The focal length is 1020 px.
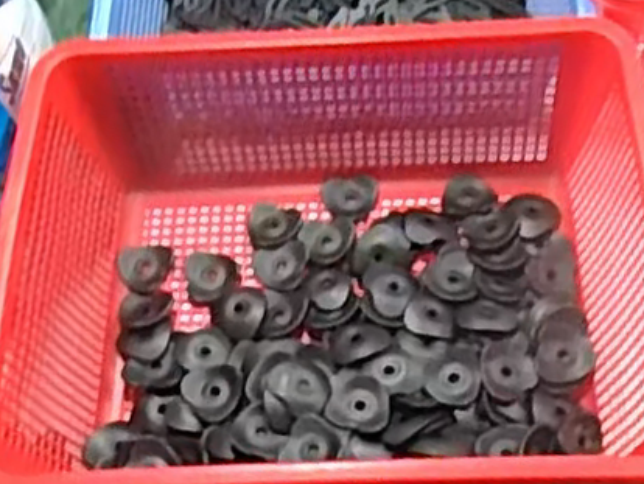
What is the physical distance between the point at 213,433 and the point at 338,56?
0.245 m

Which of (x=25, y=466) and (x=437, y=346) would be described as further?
(x=437, y=346)

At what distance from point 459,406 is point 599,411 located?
79 mm

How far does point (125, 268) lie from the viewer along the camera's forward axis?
25.54 inches

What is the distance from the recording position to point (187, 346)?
2.008 feet

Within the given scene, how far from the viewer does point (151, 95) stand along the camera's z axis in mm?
640

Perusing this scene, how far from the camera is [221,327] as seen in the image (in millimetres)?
621

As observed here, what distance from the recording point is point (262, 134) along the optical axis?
67.6cm

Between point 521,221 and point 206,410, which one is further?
point 521,221

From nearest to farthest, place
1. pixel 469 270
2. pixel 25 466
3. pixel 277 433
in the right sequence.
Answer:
1. pixel 25 466
2. pixel 277 433
3. pixel 469 270

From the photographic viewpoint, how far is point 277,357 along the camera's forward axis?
58.5 cm

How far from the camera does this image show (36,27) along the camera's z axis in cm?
64.1

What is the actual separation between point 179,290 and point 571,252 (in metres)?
0.244

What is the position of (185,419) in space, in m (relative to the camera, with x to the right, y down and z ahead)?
(-0.078, 0.103, 0.587)

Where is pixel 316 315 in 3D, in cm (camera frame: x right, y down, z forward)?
(-0.3, 4.5, 61.7)

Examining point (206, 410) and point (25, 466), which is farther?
point (206, 410)

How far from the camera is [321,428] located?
0.557 meters

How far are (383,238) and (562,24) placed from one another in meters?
0.165

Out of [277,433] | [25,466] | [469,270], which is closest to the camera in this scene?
[25,466]

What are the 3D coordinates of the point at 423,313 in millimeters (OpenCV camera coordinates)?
(61, 43, 604)

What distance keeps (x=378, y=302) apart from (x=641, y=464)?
0.658 feet

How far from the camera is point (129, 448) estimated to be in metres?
0.567

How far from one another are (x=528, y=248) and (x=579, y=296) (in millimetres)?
43
